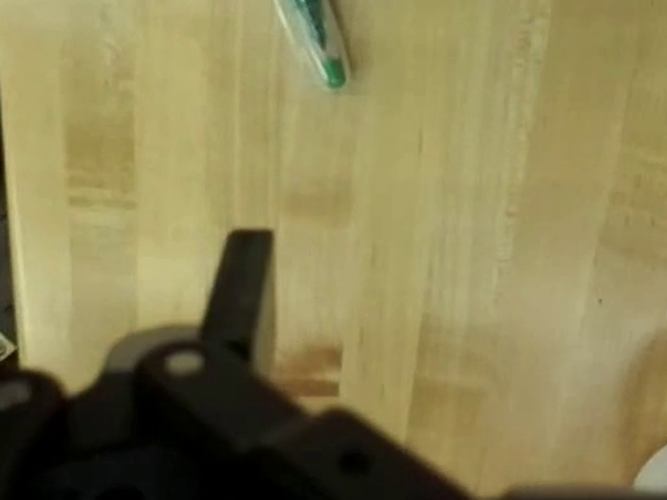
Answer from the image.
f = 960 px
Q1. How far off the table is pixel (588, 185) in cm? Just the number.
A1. 0.0

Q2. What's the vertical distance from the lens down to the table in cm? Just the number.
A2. 28.0

